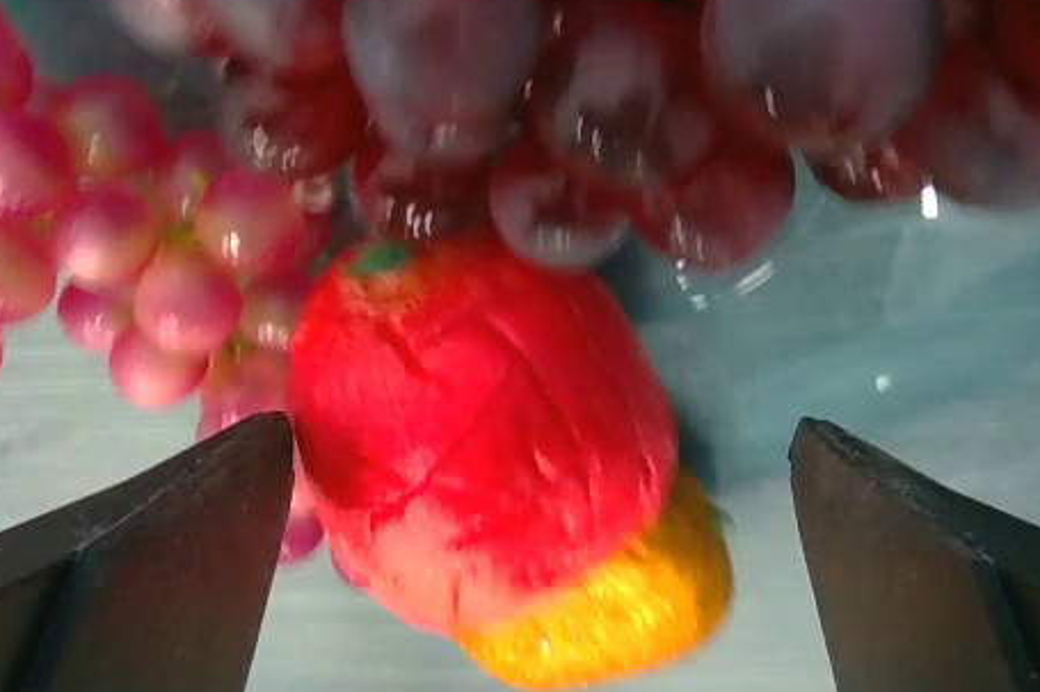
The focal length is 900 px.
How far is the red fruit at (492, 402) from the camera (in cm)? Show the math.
Real size ≈ 5.8 cm
Opposite edges: (316, 491), (634, 331)
Size in pixels = √((634 - 316)² + (491 - 331)²) = 356 px
Distance from the camera = focal length × real size / size in pixels = 900 × 5.8 / 356 = 14.7 cm
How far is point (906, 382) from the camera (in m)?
0.190
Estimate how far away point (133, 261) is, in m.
0.153
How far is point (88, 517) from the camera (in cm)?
9.7
